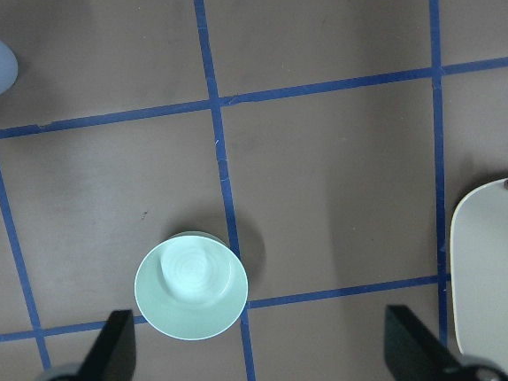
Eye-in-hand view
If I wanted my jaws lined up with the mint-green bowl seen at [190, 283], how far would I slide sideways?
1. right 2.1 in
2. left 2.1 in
2
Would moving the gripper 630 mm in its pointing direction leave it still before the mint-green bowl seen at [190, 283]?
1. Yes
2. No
2
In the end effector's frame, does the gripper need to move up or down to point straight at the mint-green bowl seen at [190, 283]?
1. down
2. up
1
